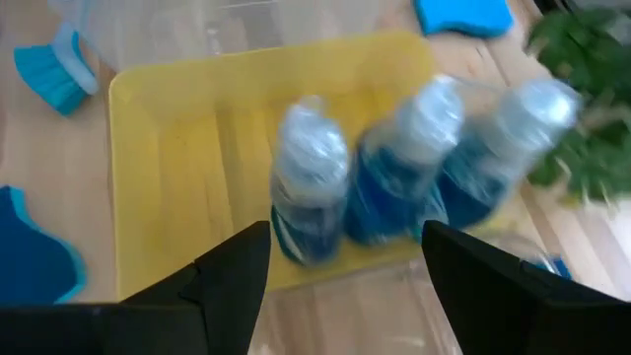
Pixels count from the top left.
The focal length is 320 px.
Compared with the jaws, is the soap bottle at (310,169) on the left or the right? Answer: left
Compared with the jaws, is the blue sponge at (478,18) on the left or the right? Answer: right
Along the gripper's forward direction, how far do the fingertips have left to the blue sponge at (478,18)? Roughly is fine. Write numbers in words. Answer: thirty centimetres
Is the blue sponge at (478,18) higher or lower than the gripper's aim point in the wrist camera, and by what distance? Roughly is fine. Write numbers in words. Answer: ten centimetres up
